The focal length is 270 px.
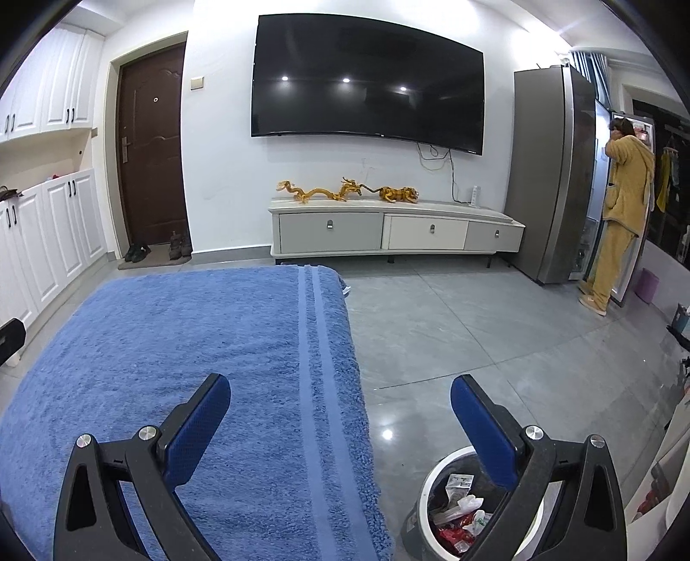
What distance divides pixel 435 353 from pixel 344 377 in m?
0.82

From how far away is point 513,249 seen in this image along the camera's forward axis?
1.73 metres

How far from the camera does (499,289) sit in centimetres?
151.0

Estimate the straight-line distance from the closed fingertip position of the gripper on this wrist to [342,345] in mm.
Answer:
210

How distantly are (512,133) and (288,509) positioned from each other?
248.8 cm

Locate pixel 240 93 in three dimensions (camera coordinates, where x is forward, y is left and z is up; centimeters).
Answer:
(115.0, 59.7, 123.6)

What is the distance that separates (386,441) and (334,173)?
1.49 metres

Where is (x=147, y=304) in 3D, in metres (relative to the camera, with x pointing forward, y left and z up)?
(0.402, 0.360, -0.007)

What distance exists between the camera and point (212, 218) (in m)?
1.55

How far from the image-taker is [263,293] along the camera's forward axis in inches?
17.21

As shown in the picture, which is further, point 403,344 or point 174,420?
point 403,344

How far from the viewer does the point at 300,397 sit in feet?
0.86

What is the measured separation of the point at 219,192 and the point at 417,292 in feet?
4.44

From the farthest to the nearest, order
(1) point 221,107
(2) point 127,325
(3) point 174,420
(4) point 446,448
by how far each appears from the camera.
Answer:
(1) point 221,107 > (4) point 446,448 > (2) point 127,325 > (3) point 174,420

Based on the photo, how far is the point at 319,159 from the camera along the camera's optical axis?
147.4 cm

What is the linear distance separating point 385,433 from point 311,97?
165.3 centimetres

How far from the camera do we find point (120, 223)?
5.857ft

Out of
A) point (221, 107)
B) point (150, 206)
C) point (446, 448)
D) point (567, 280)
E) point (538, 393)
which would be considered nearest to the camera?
point (446, 448)

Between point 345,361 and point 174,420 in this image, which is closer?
point 174,420

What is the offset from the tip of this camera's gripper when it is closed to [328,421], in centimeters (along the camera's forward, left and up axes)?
(11.0, 1.2, -8.1)

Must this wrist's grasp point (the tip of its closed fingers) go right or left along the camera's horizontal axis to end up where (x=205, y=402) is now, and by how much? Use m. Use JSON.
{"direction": "left", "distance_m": 0.050}

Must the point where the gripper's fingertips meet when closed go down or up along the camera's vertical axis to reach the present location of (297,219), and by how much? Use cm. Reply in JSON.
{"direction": "up", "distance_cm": 46.9}

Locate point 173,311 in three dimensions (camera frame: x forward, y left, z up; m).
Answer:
(0.385, 0.280, -0.018)

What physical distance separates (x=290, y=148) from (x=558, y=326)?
6.342 ft

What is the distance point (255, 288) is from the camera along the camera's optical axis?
45.2cm

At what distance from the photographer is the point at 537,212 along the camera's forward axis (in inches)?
59.01

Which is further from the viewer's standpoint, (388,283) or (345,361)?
(388,283)
